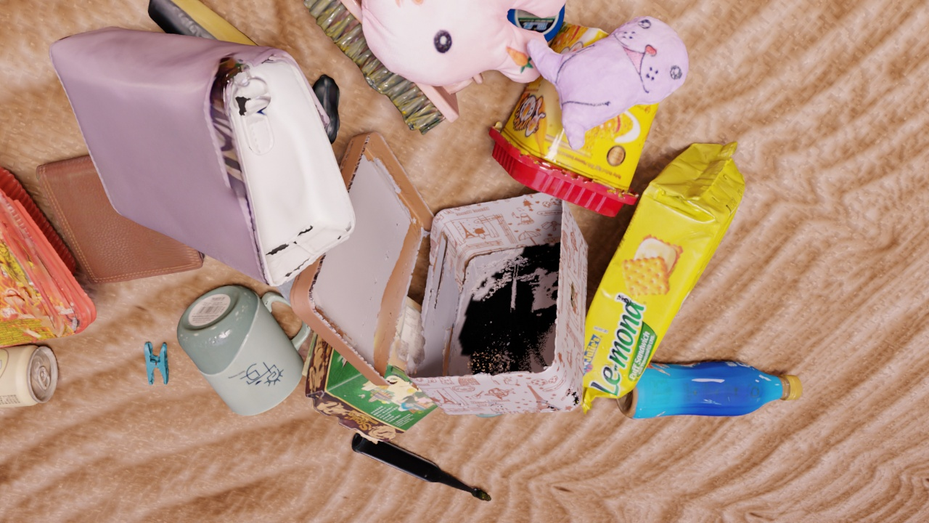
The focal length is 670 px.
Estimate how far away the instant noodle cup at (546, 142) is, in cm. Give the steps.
Endpoints: (606, 33), (507, 173)
Real size ≈ 13.8 cm
Apparent size = √((606 − 507)² + (173 − 33)²) = 171 px
Distance = focal length × real size ÷ apparent size = 670 × 13.8 ÷ 171 = 54.1 cm
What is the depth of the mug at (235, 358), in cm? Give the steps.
Endpoints: (202, 294), (286, 397)
Real size ≈ 12.9 cm
Apparent size = √((286 − 202)² + (397 − 294)²) = 133 px
Distance = focal length × real size ÷ apparent size = 670 × 12.9 ÷ 133 = 65.0 cm
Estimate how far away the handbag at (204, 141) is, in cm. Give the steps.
Endpoints: (51, 60), (351, 201)
Real size ≈ 23.0 cm
Apparent size = √((351 − 51)² + (201 − 60)²) = 331 px
Distance = focal length × real size ÷ apparent size = 670 × 23.0 ÷ 331 = 46.6 cm
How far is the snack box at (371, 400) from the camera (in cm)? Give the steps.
Endpoints: (406, 298), (406, 430)
Real size ≈ 12.6 cm
Apparent size = 430 − 298 = 132 px
Distance = focal length × real size ÷ apparent size = 670 × 12.6 ÷ 132 = 64.0 cm
